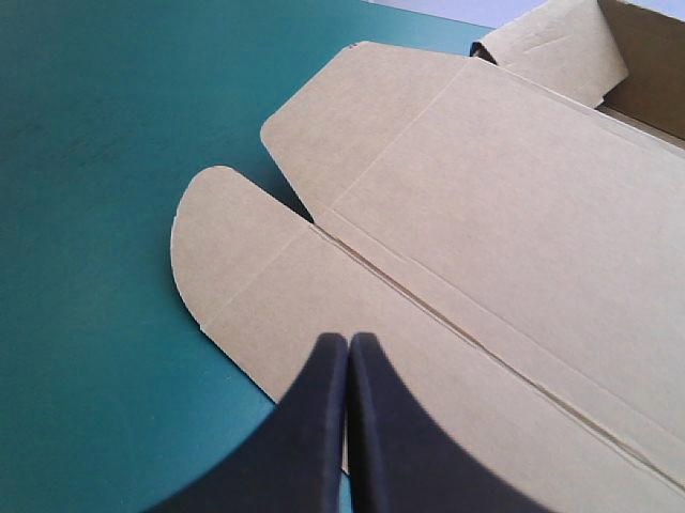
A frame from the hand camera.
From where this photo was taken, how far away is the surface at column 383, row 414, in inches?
3.3 in.
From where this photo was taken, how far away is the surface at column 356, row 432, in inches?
3.5 in.
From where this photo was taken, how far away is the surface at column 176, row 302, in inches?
13.3 in.
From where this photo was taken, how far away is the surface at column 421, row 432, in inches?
3.1 in.
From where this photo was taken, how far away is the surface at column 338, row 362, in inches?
4.0 in.
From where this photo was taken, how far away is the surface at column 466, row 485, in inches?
2.6 in.
